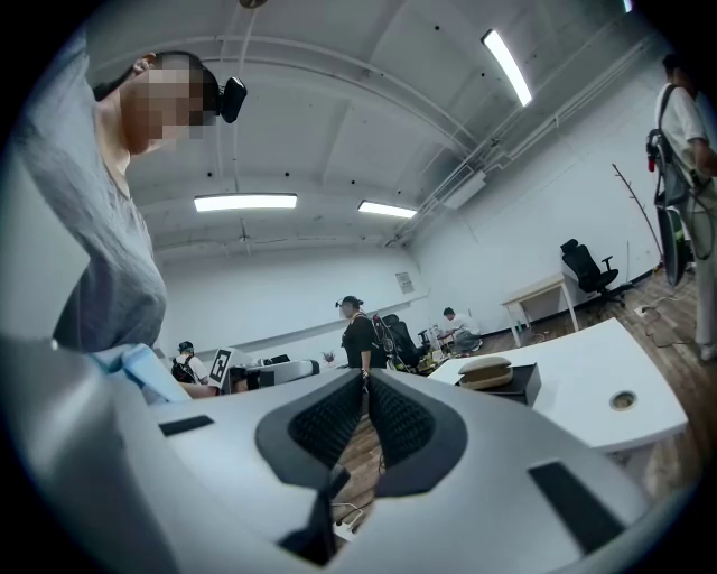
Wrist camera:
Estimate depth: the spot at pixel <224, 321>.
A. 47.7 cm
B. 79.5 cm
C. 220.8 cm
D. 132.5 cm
C.
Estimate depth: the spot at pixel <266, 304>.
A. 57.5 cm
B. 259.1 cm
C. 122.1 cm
B.
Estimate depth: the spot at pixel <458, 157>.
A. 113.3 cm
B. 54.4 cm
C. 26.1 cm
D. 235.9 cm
D.
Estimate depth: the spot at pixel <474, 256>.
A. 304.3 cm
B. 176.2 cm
A.
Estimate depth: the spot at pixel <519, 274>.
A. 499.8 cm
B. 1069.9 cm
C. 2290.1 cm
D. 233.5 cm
D.
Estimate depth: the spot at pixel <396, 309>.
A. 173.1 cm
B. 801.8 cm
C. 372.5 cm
C.
